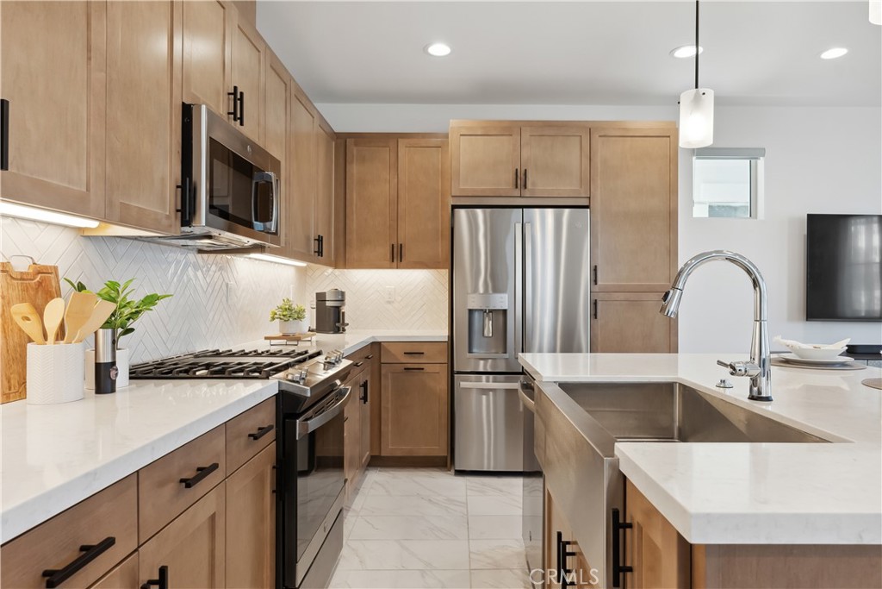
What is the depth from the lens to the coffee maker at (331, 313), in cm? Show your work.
Edges: (332, 288), (331, 333)
True size across the view ~ 32.7 cm
Apparent size = sqrt((332 - 331)**2 + (333 - 288)**2) = 45 px
Focal length ~ 510 px
Depth = focal length * true size / apparent size = 510 * 32.7 / 45 = 370.6 cm
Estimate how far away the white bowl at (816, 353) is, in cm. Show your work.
Edges: (787, 348), (846, 348)
True size across the view ~ 21.5 cm
Apparent size = 846 - 787 = 59 px
Depth = focal length * true size / apparent size = 510 * 21.5 / 59 = 185.8 cm
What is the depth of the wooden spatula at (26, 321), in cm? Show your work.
Edges: (16, 303), (45, 344)
True size across the view ~ 11.9 cm
Apparent size = sqrt((45 - 16)**2 + (344 - 303)**2) = 50 px
Depth = focal length * true size / apparent size = 510 * 11.9 / 50 = 121.4 cm
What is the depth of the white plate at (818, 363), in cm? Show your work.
Edges: (773, 359), (853, 363)
True size across the view ~ 28.9 cm
Apparent size = sqrt((853 - 773)**2 + (363 - 359)**2) = 80 px
Depth = focal length * true size / apparent size = 510 * 28.9 / 80 = 184.2 cm
